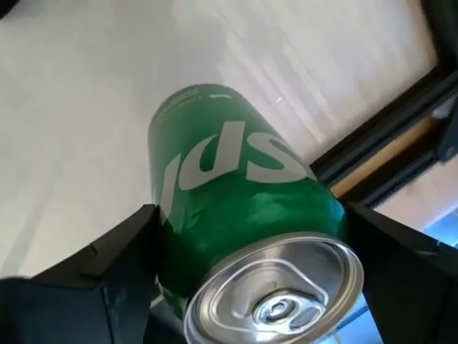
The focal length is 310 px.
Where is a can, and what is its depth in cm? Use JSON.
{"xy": [261, 271], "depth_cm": 7.8}
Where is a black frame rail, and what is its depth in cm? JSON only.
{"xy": [457, 84], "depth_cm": 23.9}
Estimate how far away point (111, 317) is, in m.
0.065
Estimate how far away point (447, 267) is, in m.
0.065
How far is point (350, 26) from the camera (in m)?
0.215
